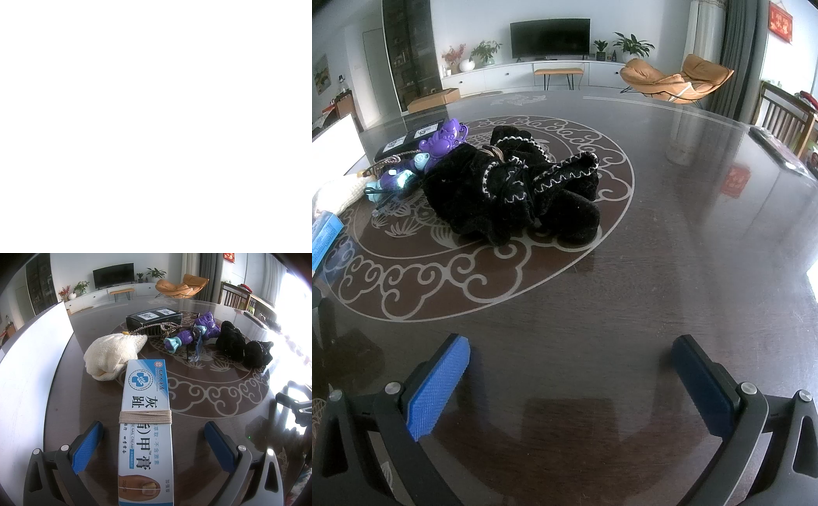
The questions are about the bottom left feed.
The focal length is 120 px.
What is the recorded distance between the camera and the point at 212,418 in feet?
0.386

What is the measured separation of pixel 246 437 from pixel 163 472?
107 millimetres

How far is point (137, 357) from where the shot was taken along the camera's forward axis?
0.145 m

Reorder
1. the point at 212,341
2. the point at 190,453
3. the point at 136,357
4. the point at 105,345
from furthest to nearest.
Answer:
the point at 212,341
the point at 136,357
the point at 105,345
the point at 190,453

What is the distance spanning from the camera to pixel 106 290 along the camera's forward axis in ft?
5.829

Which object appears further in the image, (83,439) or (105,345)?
(105,345)

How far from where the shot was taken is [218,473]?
0.271 feet

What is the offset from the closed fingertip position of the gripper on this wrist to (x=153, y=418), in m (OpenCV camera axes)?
(0.000, -0.012, -0.039)

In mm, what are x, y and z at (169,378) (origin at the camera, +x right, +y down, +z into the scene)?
(20, -13, 150)

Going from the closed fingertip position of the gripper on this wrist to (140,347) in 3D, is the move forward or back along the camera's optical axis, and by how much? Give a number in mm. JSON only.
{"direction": "forward", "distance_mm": 37}

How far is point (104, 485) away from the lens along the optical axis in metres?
0.078

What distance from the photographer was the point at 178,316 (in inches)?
8.23

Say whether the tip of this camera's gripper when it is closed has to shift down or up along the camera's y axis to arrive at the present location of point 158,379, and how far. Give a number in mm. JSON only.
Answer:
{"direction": "up", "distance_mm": 43}

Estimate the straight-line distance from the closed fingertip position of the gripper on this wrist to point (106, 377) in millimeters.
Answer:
72

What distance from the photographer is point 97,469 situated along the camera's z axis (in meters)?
0.087

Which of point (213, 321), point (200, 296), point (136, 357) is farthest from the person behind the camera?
point (200, 296)

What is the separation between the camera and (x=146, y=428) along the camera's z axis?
0.088 m

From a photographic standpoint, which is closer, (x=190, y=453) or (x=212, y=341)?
(x=190, y=453)

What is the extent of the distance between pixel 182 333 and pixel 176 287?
191.3 cm

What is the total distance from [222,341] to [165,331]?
0.097 m

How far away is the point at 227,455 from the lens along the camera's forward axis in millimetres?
61

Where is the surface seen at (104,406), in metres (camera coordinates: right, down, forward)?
(-0.056, 0.021, 0.127)

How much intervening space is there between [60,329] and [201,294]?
2.841 metres

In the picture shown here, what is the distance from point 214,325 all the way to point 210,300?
2.646 metres

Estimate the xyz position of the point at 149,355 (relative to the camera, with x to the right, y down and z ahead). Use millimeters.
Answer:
(-5, -49, 176)

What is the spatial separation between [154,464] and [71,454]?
0.057 metres
